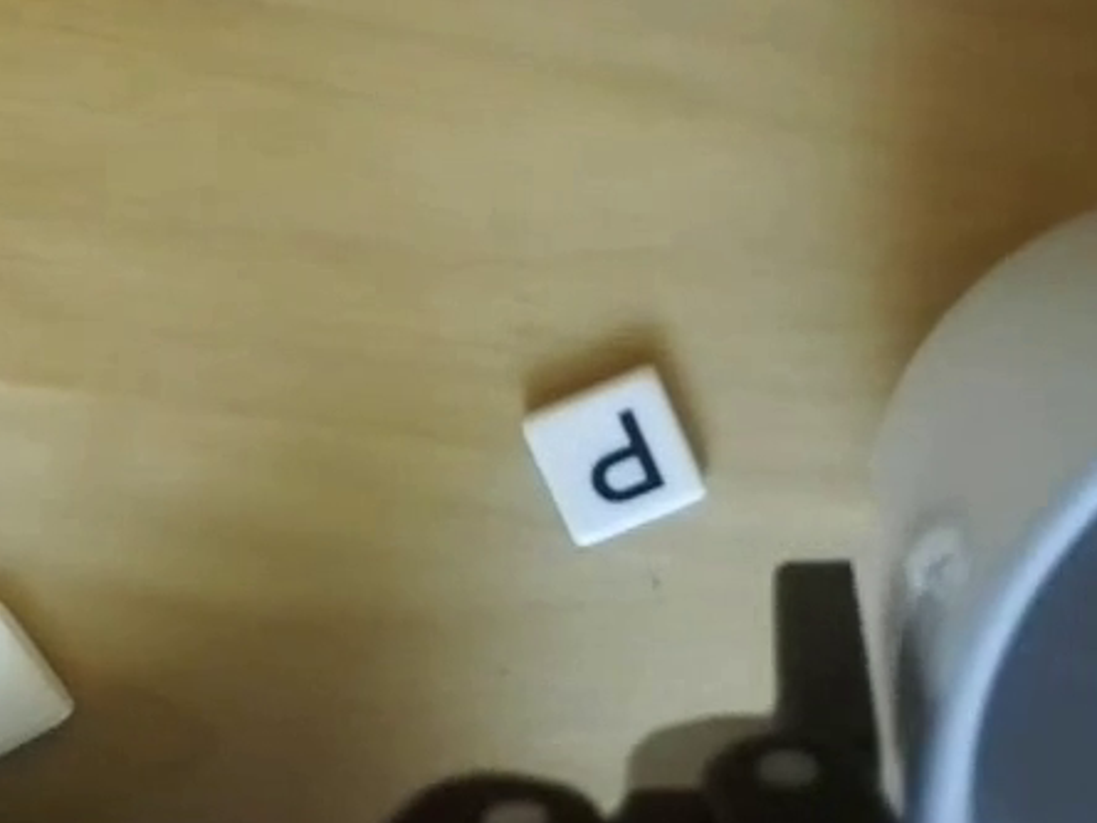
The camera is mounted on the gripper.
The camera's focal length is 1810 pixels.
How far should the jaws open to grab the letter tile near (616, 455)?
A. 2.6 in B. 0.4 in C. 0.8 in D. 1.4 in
C.

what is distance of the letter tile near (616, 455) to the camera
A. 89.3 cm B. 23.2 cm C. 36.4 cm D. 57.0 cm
B.

